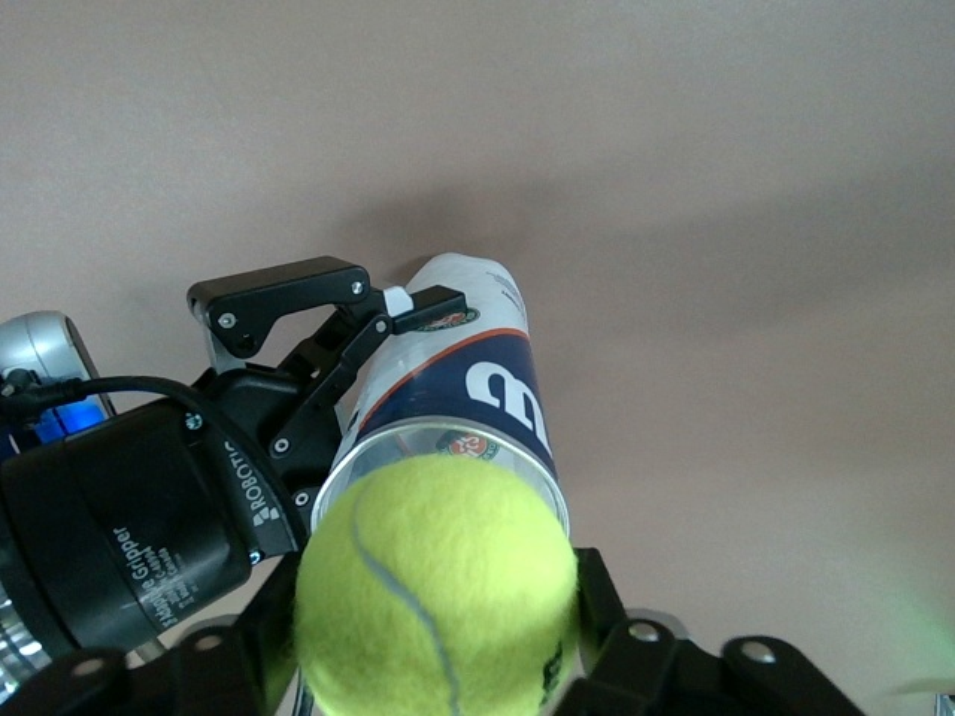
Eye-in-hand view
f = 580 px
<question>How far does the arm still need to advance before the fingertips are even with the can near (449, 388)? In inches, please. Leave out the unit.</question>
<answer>0.6</answer>
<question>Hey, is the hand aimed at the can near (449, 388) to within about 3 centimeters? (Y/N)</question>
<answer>N</answer>
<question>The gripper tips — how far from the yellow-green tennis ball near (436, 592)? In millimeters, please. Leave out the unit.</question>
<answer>52</answer>
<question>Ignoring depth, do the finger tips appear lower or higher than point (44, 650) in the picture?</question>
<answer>higher</answer>
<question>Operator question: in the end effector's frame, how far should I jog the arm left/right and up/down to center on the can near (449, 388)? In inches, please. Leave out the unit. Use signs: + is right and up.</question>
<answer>(0.1, 2.0)</answer>
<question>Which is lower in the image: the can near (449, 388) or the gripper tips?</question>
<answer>the gripper tips</answer>
